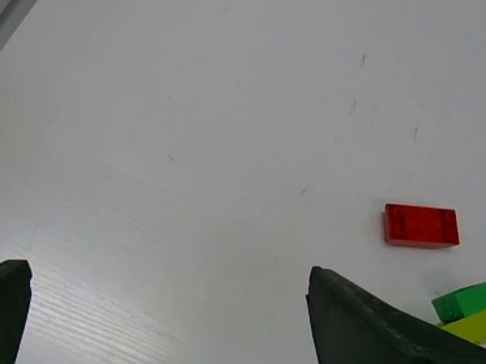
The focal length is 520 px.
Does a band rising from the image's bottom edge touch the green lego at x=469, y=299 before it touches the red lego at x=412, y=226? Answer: yes
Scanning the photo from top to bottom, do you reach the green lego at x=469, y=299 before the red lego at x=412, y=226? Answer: no
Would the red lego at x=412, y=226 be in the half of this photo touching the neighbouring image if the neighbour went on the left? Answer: no
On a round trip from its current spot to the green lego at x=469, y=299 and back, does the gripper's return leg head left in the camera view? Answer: yes
